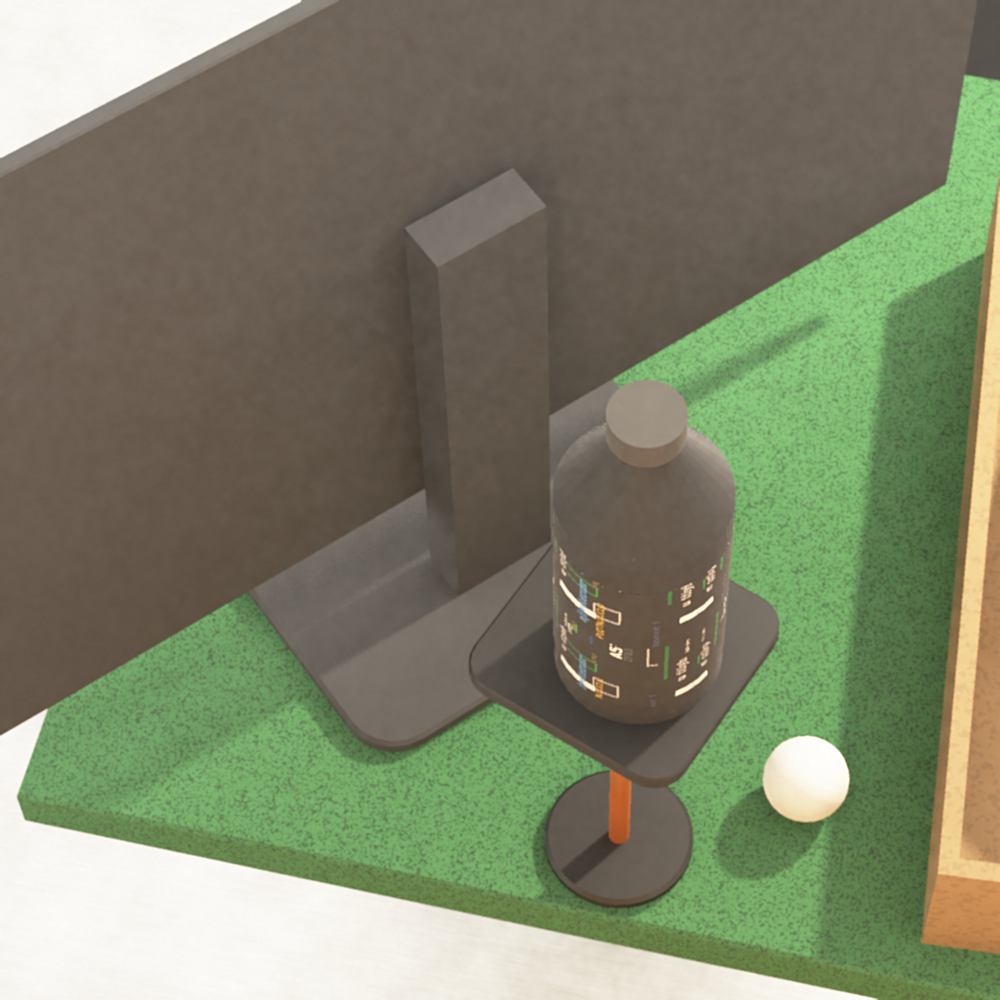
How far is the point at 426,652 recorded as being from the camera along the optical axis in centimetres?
144.6

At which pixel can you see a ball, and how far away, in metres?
(805, 779), 1.374 metres

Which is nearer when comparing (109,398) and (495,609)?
(109,398)

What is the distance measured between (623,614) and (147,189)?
243mm

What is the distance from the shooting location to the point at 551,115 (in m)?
1.252

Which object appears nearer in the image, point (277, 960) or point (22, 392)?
point (22, 392)

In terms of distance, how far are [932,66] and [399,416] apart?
30.7cm

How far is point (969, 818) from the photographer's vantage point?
1.400 m

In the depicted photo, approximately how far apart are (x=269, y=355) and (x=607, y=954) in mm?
1071

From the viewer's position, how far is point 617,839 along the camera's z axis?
1388 mm

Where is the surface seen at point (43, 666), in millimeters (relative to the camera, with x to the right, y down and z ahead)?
(-204, 74, 1332)

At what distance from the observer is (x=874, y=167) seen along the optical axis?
4.767ft

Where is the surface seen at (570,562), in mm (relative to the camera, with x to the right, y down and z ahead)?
(27, 24, 1137)

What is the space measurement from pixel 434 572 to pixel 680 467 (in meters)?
0.384

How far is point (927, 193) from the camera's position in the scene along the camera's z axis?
1.506m

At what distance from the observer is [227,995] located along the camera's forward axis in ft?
7.292

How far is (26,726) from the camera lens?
234.7 cm

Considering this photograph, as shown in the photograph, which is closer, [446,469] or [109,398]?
[109,398]
